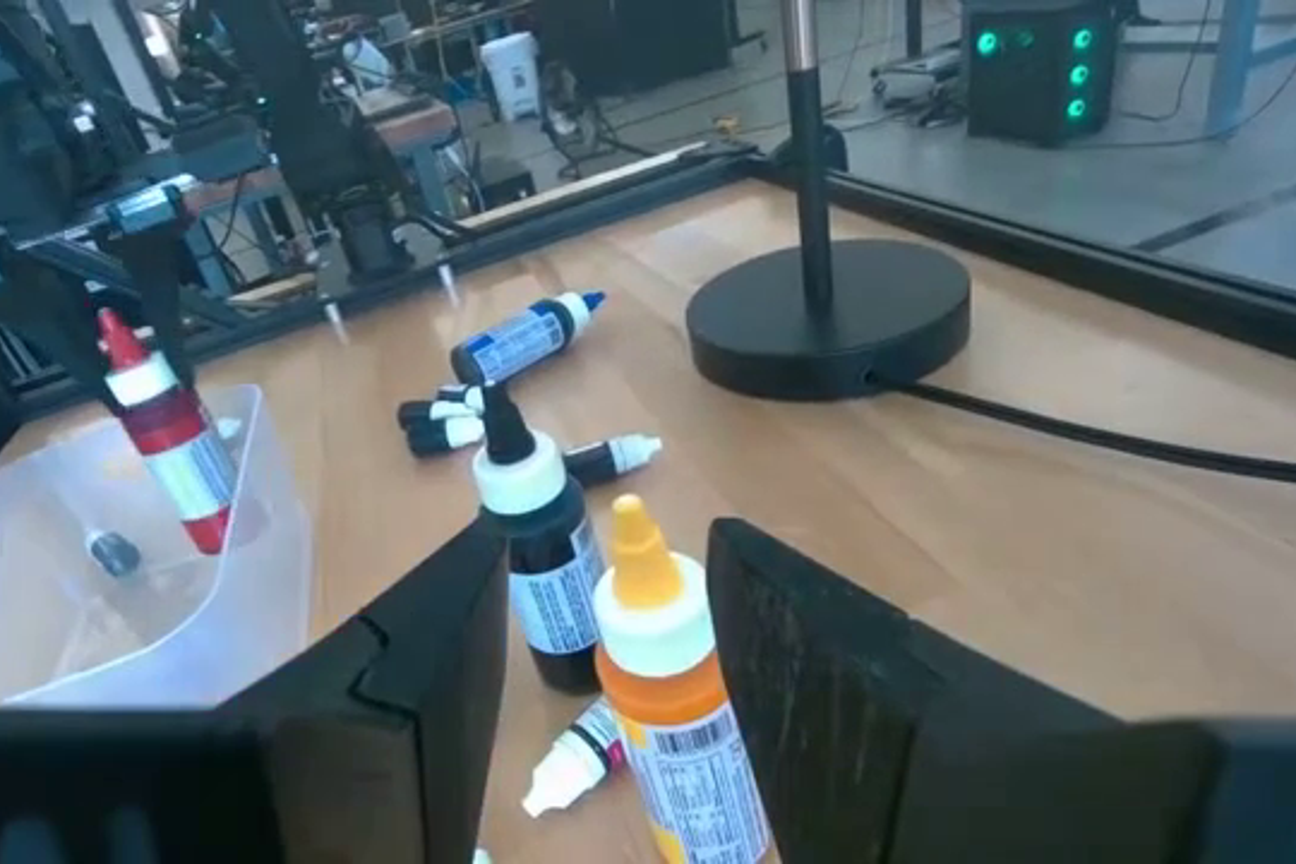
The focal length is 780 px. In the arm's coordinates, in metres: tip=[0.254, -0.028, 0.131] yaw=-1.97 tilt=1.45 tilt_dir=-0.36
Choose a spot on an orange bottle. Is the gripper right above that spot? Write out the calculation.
Orange bottle: at (670, 685)
Where the gripper would land: below the image
Error right in the image ≈ 0.001 m
Error up in the image ≈ 0.037 m
Image right, in the arm's axes = (cos(yaw), sin(yaw)) = (cos(-1.97), sin(-1.97)) = (-0.389, -0.921)
Image up, in the arm's axes = (-sin(yaw), cos(yaw)) = (0.921, -0.389)
Move = error right × image right + error up × image up = 0.001 × (-0.389, -0.921) + 0.037 × (0.921, -0.389) = (0.034, -0.015) m
New position = tip + move = (0.254, -0.028) + (0.034, -0.015) = (0.288, -0.043) m
Distance to move = √(0.034² + (-0.015)²) = 0.037 m
Lined up (within 0.02 m)? 0.037 ≥ 0.02, so no
